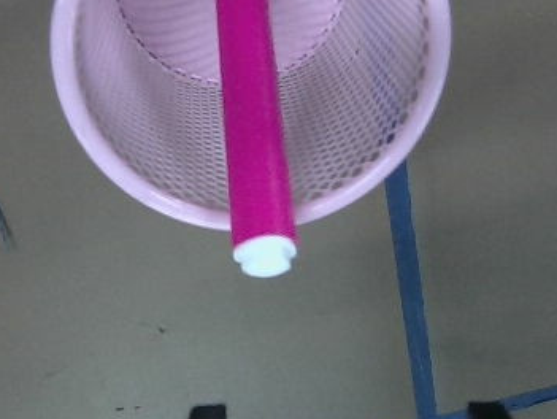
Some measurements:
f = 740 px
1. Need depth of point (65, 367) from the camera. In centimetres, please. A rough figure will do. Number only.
32
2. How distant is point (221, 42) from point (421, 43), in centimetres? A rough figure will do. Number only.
6
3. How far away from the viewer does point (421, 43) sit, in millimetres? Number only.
177
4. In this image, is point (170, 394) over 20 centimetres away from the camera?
Yes.
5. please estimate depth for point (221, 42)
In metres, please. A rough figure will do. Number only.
0.20
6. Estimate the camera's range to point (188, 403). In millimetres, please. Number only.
343
